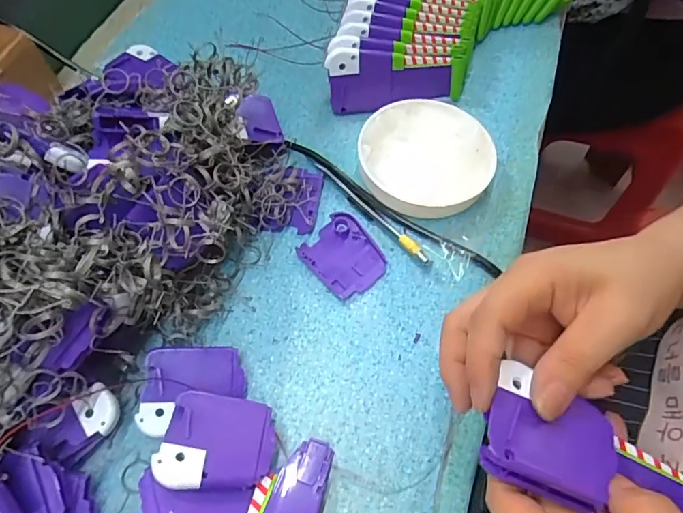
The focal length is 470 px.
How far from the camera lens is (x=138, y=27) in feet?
1.519

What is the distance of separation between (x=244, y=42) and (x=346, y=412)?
1.181ft

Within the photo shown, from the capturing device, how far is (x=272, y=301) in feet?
1.109

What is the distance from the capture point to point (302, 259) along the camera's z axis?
351 mm

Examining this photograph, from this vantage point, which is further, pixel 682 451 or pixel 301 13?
pixel 301 13

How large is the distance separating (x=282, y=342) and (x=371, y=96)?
0.226 meters

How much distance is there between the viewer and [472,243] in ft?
1.170

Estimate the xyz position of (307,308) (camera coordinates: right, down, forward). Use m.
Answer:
(-0.024, 0.037, 0.336)

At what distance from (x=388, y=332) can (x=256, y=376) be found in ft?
0.312

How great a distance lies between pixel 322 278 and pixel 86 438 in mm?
176

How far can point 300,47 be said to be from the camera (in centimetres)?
43.6

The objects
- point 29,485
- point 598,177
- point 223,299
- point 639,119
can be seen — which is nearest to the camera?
point 29,485

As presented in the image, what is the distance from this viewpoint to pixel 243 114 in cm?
37.2

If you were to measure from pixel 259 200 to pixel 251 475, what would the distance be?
184 millimetres

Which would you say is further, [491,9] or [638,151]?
[638,151]

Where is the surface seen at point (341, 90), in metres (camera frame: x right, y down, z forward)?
(0.000, -0.143, 0.403)

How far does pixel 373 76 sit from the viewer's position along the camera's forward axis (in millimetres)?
399

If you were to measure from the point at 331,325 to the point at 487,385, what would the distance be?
134mm

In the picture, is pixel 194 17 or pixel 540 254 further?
pixel 194 17

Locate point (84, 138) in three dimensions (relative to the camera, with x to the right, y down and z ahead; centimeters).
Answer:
(-17.7, -8.2, 32.3)

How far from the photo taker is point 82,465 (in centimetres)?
28.1

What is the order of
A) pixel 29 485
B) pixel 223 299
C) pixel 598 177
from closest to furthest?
pixel 29 485, pixel 223 299, pixel 598 177

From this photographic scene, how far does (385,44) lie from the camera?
398mm
